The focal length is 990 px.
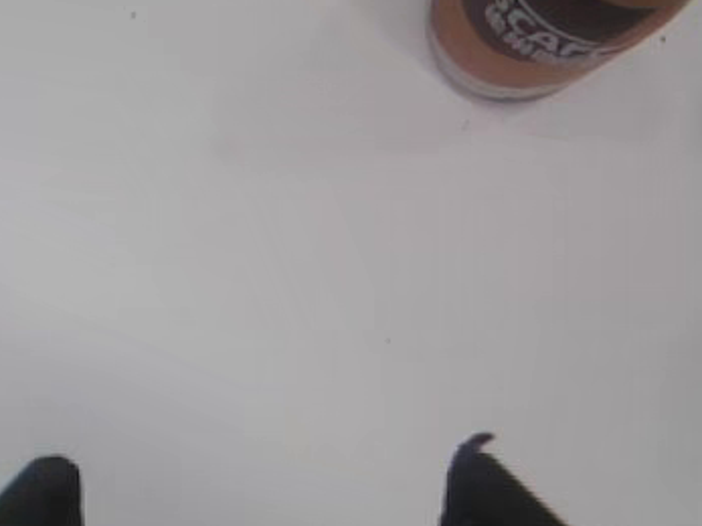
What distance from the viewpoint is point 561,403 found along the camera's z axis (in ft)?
1.12

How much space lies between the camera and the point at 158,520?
30.3 cm

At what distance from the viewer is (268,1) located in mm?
330

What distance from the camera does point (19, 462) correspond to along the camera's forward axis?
29.5 centimetres

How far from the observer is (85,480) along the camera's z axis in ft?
0.98

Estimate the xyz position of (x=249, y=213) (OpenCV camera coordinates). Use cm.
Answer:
(-3.3, -1.6, 32.1)

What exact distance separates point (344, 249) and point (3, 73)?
0.12m

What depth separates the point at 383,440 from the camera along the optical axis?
32.4 centimetres

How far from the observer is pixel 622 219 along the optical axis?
0.35 m

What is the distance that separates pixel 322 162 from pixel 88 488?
0.13m

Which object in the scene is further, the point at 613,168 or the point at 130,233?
the point at 613,168

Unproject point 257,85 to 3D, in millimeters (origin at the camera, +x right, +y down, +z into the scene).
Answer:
(-31, -58, 326)

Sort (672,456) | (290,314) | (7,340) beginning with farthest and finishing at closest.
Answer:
(672,456) > (290,314) > (7,340)

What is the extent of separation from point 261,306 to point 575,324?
0.349ft

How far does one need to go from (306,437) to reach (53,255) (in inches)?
3.89

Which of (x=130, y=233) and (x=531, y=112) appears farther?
(x=531, y=112)

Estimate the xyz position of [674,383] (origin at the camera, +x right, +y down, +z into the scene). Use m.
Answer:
(0.108, 0.041, 0.351)

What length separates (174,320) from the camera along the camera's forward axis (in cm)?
31.1

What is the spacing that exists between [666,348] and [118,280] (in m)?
0.18

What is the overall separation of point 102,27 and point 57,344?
0.338 ft

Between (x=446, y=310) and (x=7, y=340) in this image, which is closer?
(x=7, y=340)

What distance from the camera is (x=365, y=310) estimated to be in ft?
1.07

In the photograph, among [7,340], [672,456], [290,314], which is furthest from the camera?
[672,456]
